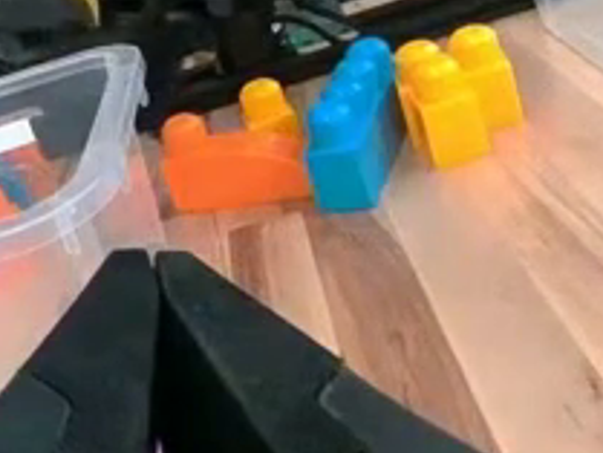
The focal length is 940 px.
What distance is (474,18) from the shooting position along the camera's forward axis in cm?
77.4

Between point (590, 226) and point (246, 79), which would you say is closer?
point (590, 226)

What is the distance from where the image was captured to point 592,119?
22.50 inches

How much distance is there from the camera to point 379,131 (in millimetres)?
569

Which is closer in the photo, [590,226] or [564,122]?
[590,226]

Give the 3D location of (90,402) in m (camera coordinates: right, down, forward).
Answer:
(-0.016, 0.013, 0.069)

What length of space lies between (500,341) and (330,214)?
0.517 feet

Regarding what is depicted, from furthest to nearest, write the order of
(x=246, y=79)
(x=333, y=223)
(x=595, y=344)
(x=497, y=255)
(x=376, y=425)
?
(x=246, y=79), (x=333, y=223), (x=497, y=255), (x=595, y=344), (x=376, y=425)

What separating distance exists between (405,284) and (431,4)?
408mm

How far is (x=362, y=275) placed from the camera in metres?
0.486

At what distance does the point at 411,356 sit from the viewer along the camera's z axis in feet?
1.382

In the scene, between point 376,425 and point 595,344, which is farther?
point 595,344

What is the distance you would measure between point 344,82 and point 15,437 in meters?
0.525

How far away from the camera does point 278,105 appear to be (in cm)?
60.1

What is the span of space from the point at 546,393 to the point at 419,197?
181mm

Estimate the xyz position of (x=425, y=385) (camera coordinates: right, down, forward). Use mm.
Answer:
(46, 62, 403)

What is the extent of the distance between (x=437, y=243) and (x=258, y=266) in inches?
3.65

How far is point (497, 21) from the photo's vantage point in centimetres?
76.9

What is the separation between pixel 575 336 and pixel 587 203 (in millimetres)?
105

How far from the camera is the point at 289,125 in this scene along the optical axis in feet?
1.979

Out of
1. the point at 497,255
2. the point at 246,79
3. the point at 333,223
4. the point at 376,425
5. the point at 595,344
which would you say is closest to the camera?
the point at 376,425

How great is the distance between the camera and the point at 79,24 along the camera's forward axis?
1.778 ft

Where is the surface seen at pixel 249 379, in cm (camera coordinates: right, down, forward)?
(-0.4, 1.2, 7.6)
